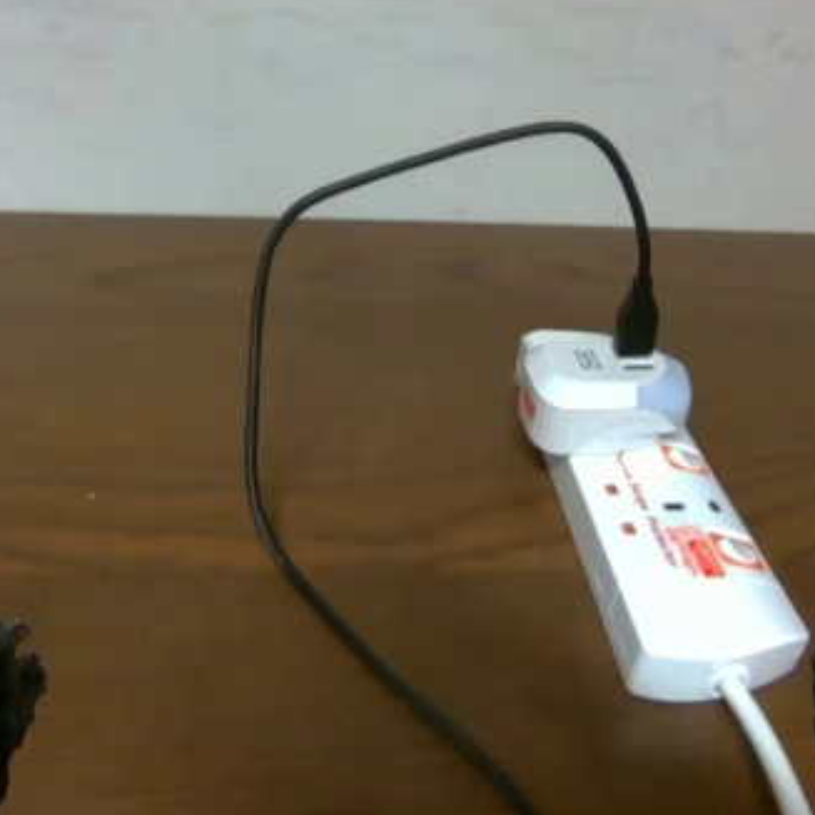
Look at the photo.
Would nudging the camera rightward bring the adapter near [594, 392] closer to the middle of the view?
Yes

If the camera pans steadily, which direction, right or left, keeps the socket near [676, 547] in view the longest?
Right

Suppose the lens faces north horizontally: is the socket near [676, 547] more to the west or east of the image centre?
East

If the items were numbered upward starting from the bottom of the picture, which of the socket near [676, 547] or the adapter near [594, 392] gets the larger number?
The adapter

